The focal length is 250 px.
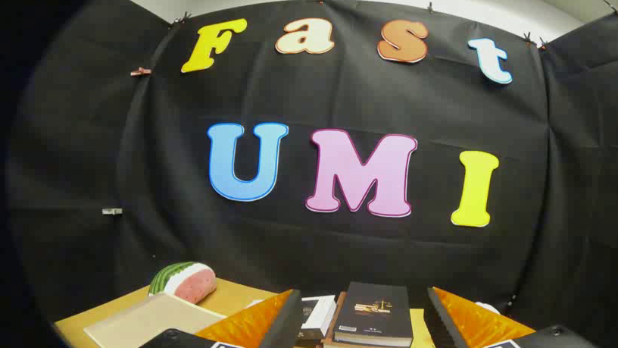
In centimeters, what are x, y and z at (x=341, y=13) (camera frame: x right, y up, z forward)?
(8.6, 82.5, 88.5)

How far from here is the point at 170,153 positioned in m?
0.97

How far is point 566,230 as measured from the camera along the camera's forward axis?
551 millimetres

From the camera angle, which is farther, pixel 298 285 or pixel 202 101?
pixel 202 101

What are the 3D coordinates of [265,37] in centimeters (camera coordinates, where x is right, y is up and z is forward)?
(-23.0, 67.4, 92.4)

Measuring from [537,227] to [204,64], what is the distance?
1707 millimetres

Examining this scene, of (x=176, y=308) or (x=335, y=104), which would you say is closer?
(x=176, y=308)

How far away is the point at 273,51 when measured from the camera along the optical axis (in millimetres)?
913

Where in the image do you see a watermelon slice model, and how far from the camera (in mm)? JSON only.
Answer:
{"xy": [184, 280], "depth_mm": 604}

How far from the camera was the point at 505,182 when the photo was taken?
0.75 metres

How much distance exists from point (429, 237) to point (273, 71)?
3.094 feet

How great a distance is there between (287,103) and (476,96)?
2.465 ft

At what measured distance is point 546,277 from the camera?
573mm

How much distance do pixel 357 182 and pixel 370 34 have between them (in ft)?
2.34

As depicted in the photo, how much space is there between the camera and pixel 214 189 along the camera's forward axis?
948 millimetres

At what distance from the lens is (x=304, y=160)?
2.899 ft

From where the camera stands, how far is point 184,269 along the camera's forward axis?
0.65m

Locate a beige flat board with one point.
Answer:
(142, 328)
